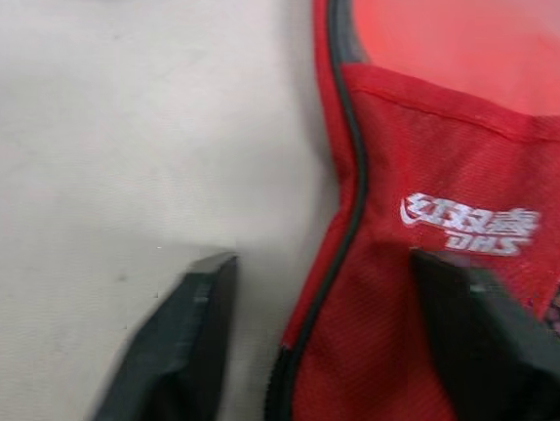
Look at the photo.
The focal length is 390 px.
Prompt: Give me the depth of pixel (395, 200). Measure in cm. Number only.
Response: 10.4

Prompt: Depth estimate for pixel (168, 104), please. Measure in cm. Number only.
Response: 12.4

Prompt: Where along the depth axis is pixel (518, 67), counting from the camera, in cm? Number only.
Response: 13.6

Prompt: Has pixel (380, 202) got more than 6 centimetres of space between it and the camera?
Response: Yes

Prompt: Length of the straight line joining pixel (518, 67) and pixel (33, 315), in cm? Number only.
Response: 17.3

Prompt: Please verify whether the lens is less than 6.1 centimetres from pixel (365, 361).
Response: No

